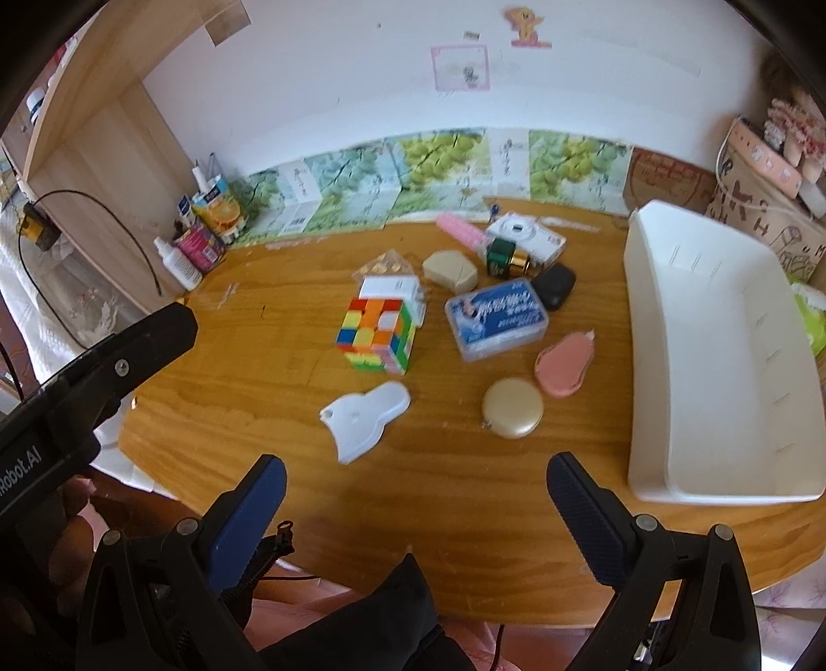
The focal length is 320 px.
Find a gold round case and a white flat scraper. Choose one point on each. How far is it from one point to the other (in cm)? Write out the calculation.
Gold round case: at (512, 408), depth ~ 26.4 cm
White flat scraper: at (364, 421), depth ~ 28.6 cm
Gap across the image ~ 13.1 cm
Depth gap = 28.6 - 26.4 = 2.2 cm
Total distance = sqrt(gap across the image**2 + depth gap**2) = sqrt(13.1**2 + 2.2**2) = 13.3 cm
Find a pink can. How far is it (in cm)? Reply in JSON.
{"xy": [199, 248], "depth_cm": 47.5}
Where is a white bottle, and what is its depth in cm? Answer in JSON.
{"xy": [178, 264], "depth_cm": 45.2}
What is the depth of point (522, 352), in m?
0.30
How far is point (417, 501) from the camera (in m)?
0.26
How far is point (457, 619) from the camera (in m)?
0.21
